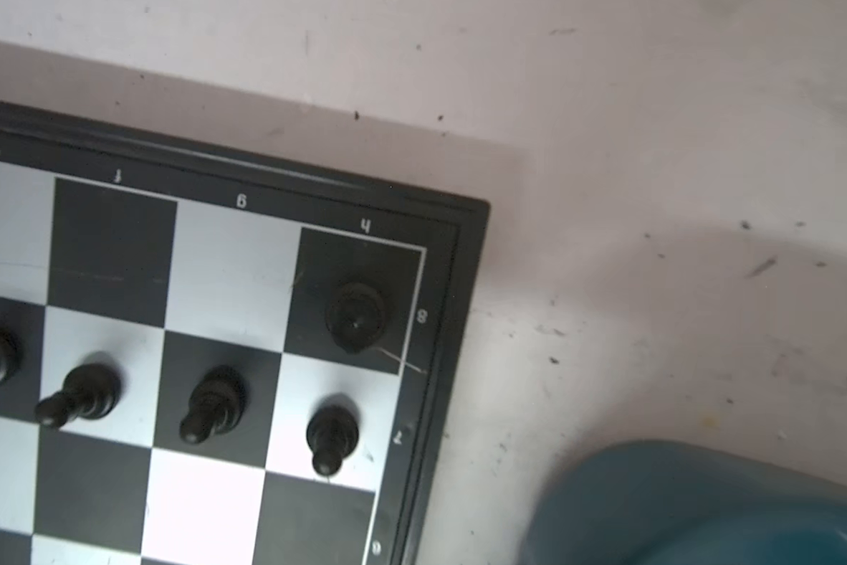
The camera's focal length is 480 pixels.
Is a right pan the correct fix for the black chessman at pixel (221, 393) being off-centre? No.
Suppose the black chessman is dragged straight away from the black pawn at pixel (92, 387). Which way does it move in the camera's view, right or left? Right.
